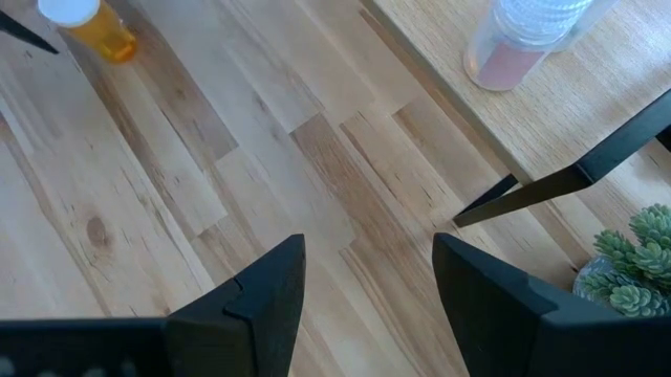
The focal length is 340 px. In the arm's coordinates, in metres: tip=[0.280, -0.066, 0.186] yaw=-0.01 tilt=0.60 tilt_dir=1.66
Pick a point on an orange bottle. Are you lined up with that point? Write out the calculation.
Orange bottle: at (87, 17)
Spot straight below the gripper: (368, 263)
Gap right in the image ≈ -0.232 m
Gap up in the image ≈ 0.196 m
Image right, in the arm's axes = (cos(yaw), sin(yaw)) = (cos(-0.01), sin(-0.01)) = (1.000, -0.010)
Image up, in the arm's axes = (-sin(yaw), cos(yaw)) = (0.010, 1.000)
Move = gap right × image right + gap up × image up = -0.232 × (1.000, -0.010) + 0.196 × (0.010, 1.000) = (-0.230, 0.198) m
Goal = tip + move = (0.280, -0.066) + (-0.230, 0.198) = (0.050, 0.132) m
Length of the move = √((-0.230)² + 0.198²) = 0.303 m
Lined up (within 0.02 m)? 0.303 ≥ 0.02, so no
